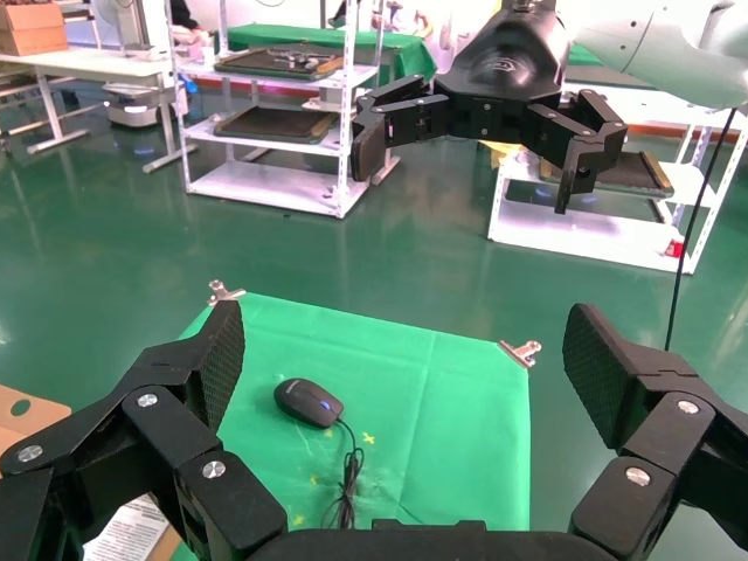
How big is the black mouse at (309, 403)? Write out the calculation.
True size ≈ 10.0 cm
Endpoints: (279, 385), (336, 419)
Size in pixels = √((336 − 279)² + (419 − 385)²) = 66 px
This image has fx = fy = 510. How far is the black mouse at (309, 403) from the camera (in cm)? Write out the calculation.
Depth = focal length × true size / size in pixels = 510 × 10.0 / 66 = 77.3 cm
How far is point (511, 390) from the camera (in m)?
0.844
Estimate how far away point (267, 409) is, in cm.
77.9
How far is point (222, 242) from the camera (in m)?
2.607
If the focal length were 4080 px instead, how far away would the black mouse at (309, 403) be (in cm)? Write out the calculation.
Depth = focal length × true size / size in pixels = 4080 × 10.0 / 66 = 618.2 cm
